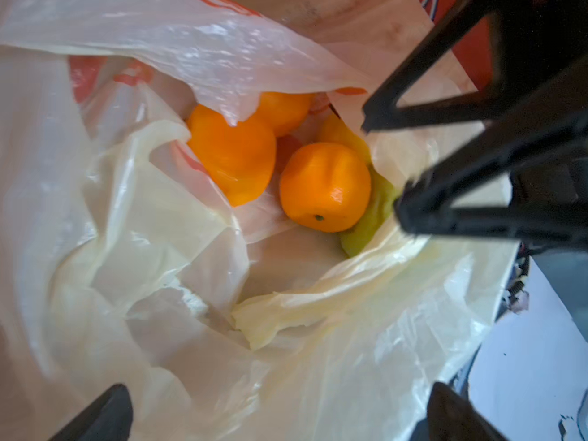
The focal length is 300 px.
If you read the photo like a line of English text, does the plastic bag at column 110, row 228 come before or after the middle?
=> Before.
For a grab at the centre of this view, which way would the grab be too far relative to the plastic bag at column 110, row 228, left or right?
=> Right.
